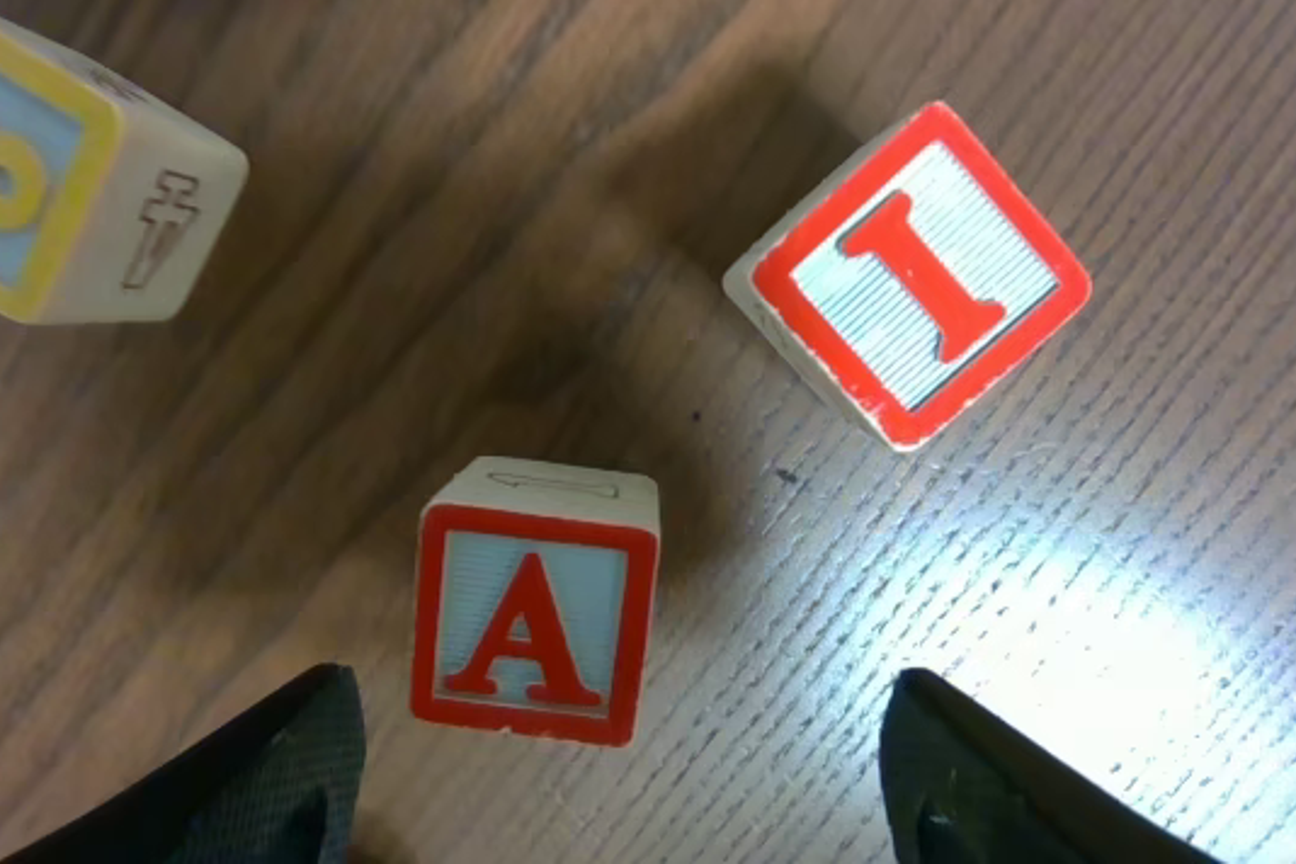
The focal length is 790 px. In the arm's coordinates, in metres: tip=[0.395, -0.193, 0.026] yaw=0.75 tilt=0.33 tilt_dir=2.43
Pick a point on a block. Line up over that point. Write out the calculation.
Block: pixel (23, 173)
Spot straight below the gripper: (608, 694)
Gap right in the image: about -0.070 m
Gap up in the image: about 0.063 m
Image right, in the arm's axes = (cos(yaw), sin(yaw)) = (cos(0.75), sin(0.75)) = (0.732, 0.682)
Image up, in the arm's axes = (-sin(yaw), cos(yaw)) = (-0.682, 0.732)
Move = gap right * image right + gap up * image up = -0.070 * (0.732, 0.682) + 0.063 * (-0.682, 0.732) = (-0.094, -0.002) m
Target = tip + move = (0.395, -0.193) + (-0.094, -0.002) = (0.301, -0.195) m
Length of the move = sqrt((-0.094)^2 + (-0.002)^2) = 0.094 m
Lined up before moving (within 0.02 m)? 0.094 >= 0.02, so no
